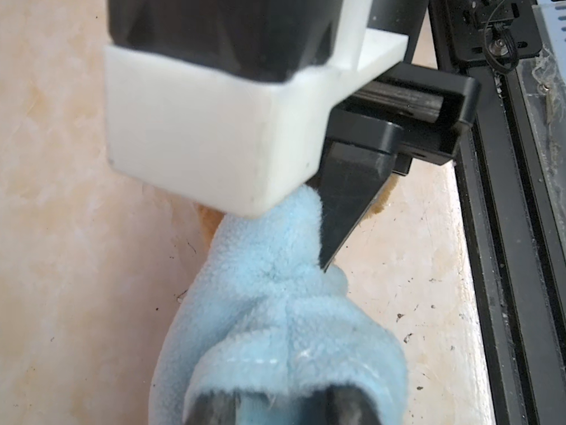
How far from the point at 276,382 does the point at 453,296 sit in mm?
243

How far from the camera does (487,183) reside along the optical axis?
1.000 feet

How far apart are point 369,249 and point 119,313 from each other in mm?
221

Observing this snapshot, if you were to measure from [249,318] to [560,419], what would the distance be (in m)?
0.269

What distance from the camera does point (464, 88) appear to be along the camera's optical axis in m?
0.109

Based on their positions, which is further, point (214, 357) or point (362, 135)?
point (362, 135)

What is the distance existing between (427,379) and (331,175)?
22.0 centimetres

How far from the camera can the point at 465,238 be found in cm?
30.2

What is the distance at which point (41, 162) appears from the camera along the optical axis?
39.1cm

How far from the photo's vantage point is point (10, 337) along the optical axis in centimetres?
34.6

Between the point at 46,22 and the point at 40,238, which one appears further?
the point at 46,22

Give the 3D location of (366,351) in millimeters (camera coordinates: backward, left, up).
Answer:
(-90, -19, -29)

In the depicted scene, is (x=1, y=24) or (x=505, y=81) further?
(x=1, y=24)

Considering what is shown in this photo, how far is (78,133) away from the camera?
0.392m

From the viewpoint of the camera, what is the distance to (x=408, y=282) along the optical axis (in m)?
0.299

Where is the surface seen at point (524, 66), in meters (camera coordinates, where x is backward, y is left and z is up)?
(-0.318, -0.209, 0.119)

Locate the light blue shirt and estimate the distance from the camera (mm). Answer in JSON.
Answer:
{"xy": [274, 308], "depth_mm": 100}

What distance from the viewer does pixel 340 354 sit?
8.8 cm
